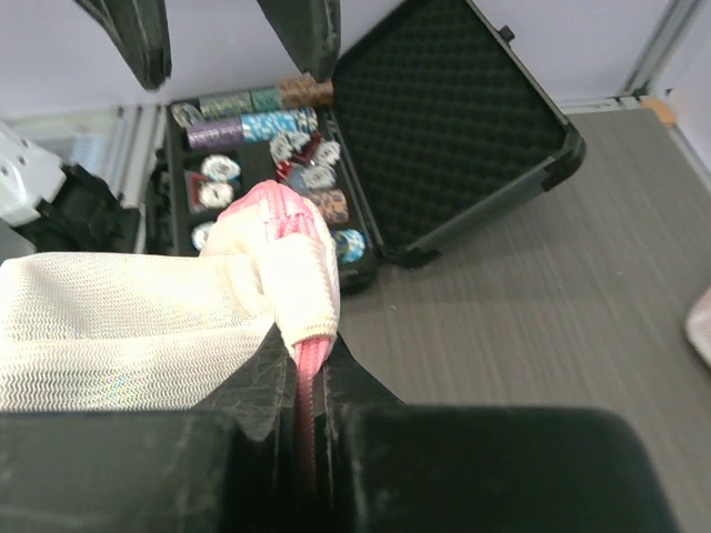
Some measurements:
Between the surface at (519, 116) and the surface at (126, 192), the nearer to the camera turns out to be the surface at (519, 116).
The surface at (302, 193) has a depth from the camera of 0.554m.
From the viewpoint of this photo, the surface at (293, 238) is 0.119m away.
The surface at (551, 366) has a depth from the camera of 0.499m.
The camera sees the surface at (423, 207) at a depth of 0.519m.
